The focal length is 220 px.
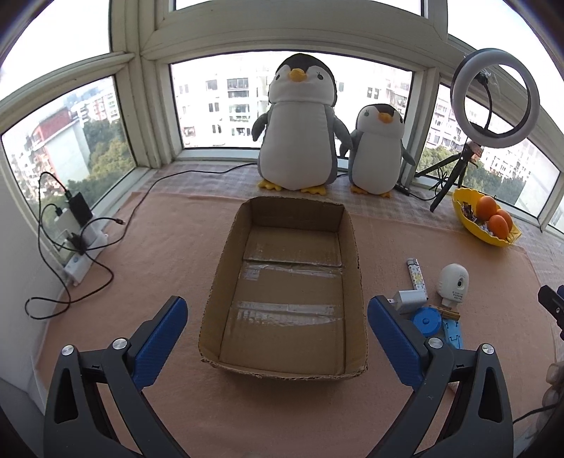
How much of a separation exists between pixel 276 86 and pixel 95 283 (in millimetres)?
509

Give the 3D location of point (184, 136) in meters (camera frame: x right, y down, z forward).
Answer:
(-0.291, -0.303, 0.578)

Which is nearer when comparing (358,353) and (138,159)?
(358,353)

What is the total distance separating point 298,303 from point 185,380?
0.594 ft

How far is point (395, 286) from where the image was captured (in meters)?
0.302

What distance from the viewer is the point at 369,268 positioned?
328 mm

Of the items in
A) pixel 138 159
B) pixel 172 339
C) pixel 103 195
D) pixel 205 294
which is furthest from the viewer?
pixel 138 159

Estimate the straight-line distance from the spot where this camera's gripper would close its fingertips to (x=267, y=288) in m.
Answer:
0.174

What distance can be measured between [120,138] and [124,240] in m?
0.315

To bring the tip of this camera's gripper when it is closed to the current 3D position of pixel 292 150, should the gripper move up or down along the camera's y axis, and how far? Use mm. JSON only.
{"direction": "up", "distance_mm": 205}

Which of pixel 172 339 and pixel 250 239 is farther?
pixel 250 239

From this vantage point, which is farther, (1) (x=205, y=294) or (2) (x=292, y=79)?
(2) (x=292, y=79)

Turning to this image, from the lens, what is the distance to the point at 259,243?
1.157 feet

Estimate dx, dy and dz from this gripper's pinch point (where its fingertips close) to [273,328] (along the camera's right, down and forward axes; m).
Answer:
(-0.005, 0.084, 0.126)

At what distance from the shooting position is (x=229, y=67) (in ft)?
1.374

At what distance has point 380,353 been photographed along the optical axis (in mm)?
229

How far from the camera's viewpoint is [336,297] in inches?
11.36

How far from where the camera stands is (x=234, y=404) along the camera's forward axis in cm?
18.9

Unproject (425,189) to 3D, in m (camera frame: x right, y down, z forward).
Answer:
(0.419, -0.129, 0.507)

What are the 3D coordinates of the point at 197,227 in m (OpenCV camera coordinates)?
(-0.153, -0.014, 0.391)

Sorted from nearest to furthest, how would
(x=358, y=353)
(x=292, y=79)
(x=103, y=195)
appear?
(x=358, y=353), (x=292, y=79), (x=103, y=195)

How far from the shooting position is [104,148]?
0.398 metres

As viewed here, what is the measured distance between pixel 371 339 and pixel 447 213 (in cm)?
41.9

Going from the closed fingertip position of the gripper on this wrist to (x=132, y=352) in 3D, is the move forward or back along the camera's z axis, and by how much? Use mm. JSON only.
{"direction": "back", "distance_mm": 71}

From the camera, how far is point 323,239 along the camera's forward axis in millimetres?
364

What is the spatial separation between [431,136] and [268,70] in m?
0.456

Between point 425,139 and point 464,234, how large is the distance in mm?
256
